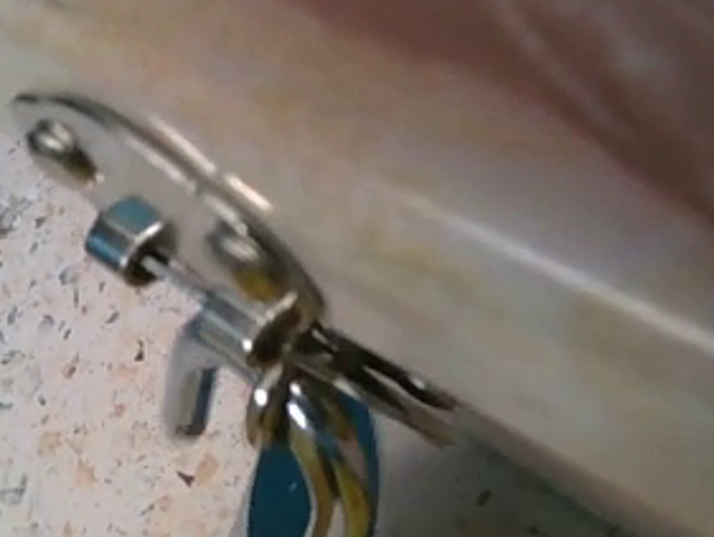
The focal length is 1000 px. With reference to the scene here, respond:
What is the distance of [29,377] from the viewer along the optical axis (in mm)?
151

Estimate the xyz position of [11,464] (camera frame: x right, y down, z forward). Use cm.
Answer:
(-5.2, 2.9, 14.5)

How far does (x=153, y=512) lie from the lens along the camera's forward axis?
13.2cm

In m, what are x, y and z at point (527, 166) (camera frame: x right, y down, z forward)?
(0.007, -0.005, 0.046)

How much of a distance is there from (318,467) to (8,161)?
117 mm

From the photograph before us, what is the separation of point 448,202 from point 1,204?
0.142m

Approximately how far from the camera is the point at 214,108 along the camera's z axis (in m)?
0.049

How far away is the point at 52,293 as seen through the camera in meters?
0.156

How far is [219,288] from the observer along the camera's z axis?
0.212 feet

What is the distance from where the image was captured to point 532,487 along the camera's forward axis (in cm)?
11.5

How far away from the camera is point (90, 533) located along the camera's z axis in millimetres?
134

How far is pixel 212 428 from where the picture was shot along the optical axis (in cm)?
13.4

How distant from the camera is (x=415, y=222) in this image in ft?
0.153

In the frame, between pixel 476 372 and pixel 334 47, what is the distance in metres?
0.020

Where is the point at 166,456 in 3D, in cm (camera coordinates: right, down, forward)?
(-2.6, 2.6, 13.5)
